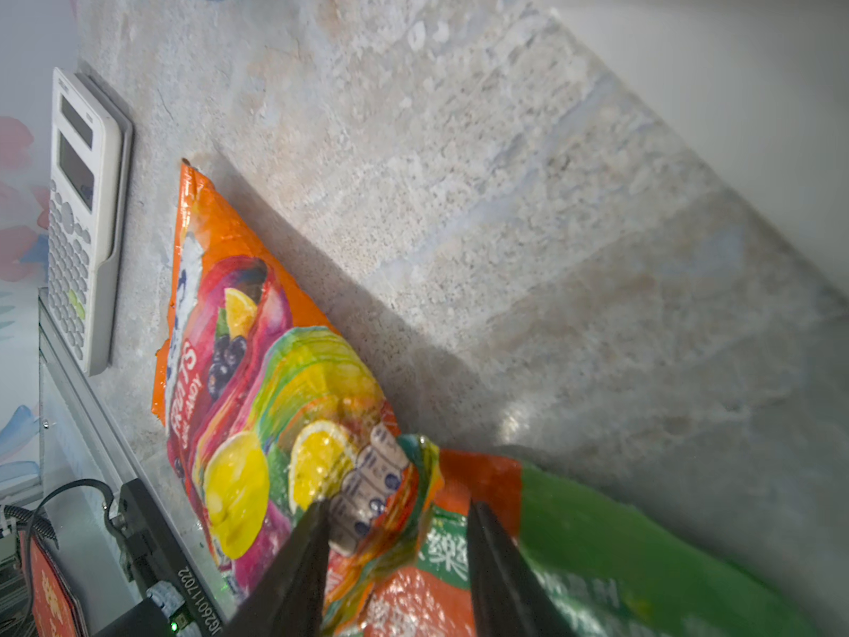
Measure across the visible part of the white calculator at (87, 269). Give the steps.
True size ≈ 17.4 cm
Endpoints: (85, 372), (93, 82)
Apparent size = √((93 - 85)² + (372 - 82)²) = 290 px
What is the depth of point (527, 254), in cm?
8.8
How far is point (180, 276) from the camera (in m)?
0.138
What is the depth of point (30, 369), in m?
0.374
